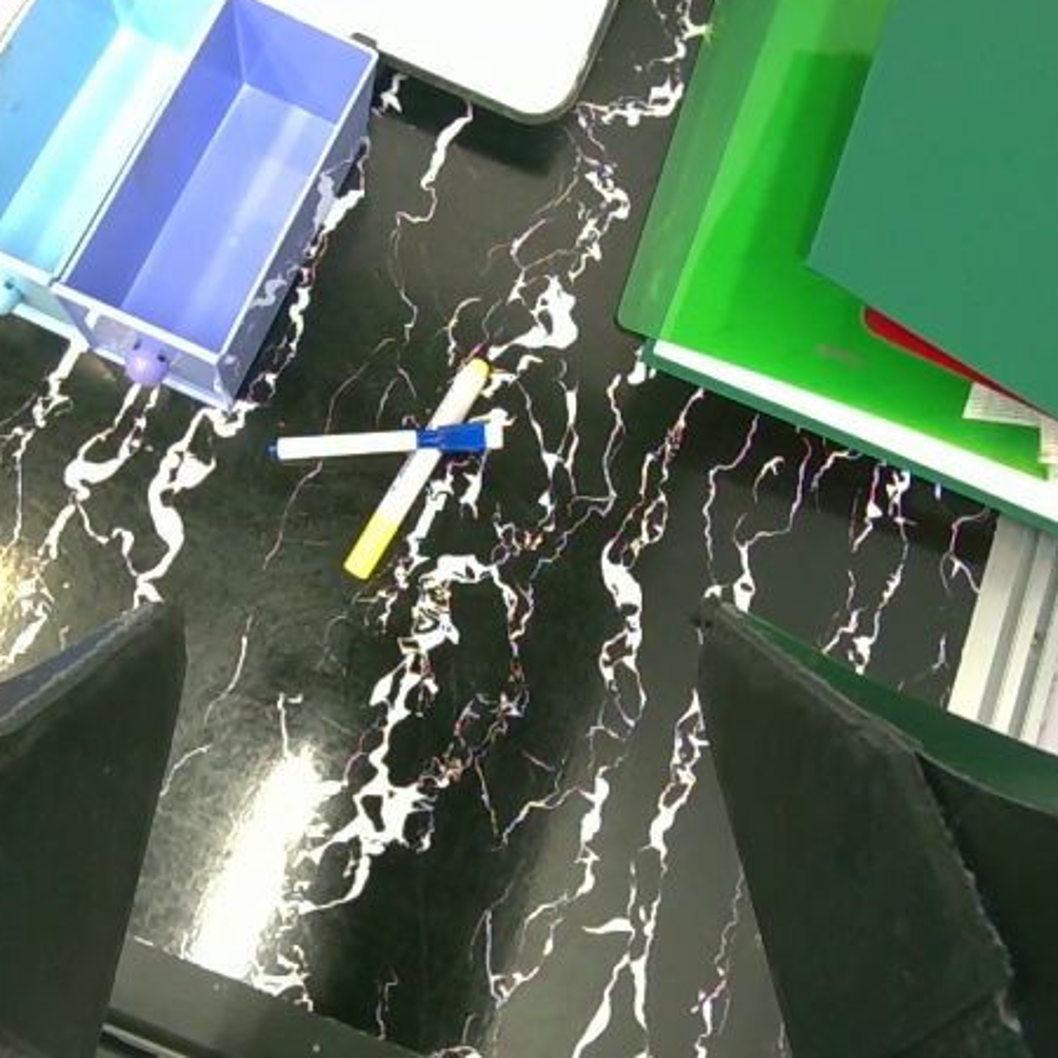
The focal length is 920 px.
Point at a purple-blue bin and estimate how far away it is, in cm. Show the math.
Position in the image: (196, 245)
Edges: (129, 372), (306, 24)
Span in the image = √((306 - 129)² + (372 - 24)²) = 390 px
Real span ≈ 18.1 cm
Depth = focal length × real span / span in the image = 920 × 18.1 / 390 = 42.7 cm
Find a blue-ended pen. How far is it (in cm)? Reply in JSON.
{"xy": [464, 436], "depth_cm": 43.6}
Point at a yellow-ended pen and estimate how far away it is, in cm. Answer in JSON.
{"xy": [469, 382], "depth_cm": 46.1}
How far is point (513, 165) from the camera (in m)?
0.493
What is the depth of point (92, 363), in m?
0.448
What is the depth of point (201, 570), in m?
0.435
